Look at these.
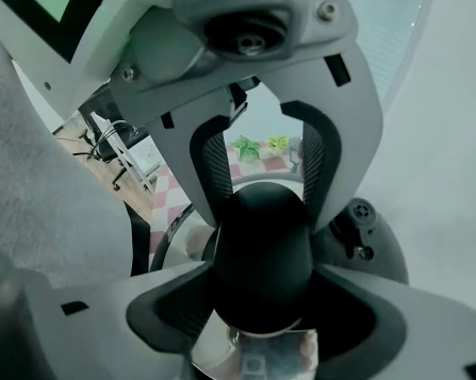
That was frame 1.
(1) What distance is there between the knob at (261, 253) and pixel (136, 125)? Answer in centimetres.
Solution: 10.6 cm
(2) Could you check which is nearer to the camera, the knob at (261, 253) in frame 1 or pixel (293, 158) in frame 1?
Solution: the knob at (261, 253) in frame 1
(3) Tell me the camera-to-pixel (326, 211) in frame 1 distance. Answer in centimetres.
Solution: 9.8 cm
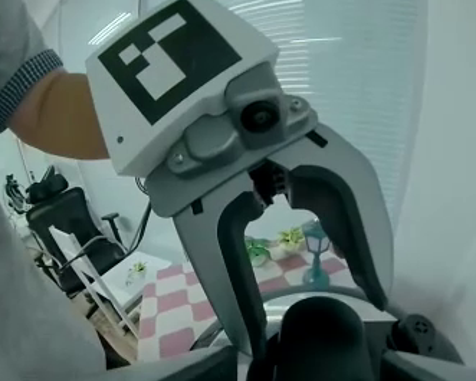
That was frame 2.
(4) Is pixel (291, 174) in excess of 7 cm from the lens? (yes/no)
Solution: yes
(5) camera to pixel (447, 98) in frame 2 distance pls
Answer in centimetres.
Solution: 40.1 cm
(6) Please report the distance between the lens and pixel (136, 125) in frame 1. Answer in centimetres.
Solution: 9.1 cm
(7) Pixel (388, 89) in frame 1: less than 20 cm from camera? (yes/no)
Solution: no
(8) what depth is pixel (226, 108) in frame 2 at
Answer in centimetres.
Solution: 13.6 cm
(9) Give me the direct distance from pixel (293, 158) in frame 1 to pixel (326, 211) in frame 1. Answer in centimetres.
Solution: 35.3 cm
